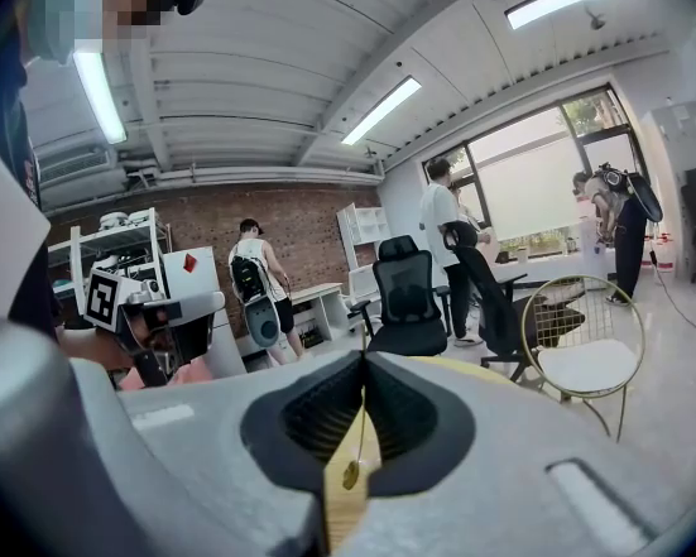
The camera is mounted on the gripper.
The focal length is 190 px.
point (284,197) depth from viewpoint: 3.007m
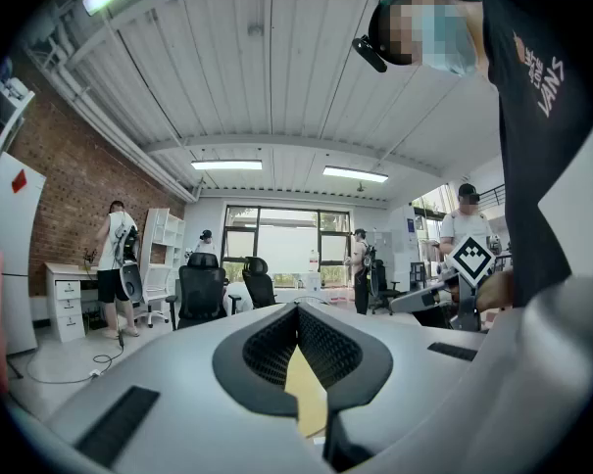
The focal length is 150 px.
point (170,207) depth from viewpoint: 2.959m
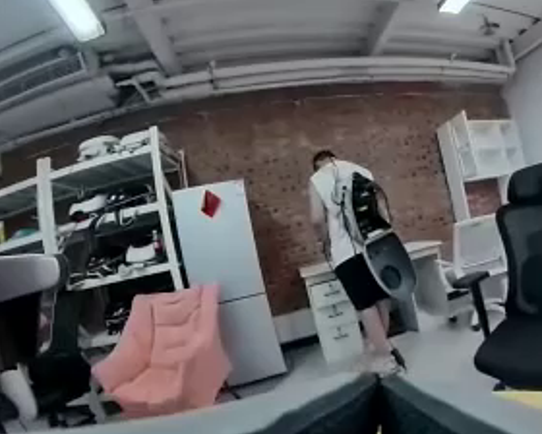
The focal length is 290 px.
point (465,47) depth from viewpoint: 2.866m
